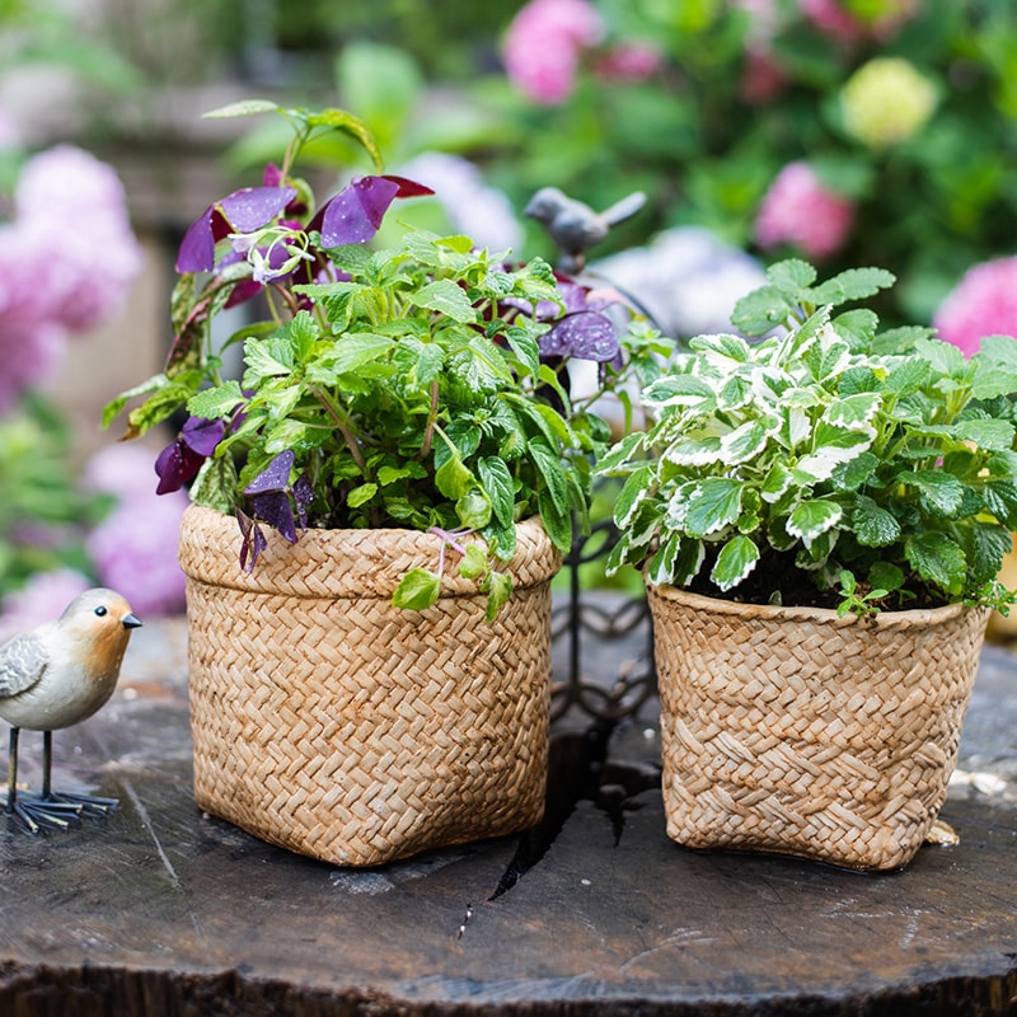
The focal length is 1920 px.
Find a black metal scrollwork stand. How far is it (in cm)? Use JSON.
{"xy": [600, 634], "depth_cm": 98.6}
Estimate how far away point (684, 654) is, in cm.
73.7
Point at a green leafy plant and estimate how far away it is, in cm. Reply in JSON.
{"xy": [380, 376], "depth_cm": 70.4}
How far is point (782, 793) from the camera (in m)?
0.73
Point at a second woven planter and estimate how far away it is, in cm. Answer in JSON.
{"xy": [364, 692], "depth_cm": 71.3}
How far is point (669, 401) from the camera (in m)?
0.72
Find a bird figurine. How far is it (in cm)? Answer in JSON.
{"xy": [577, 223], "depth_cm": 83.9}
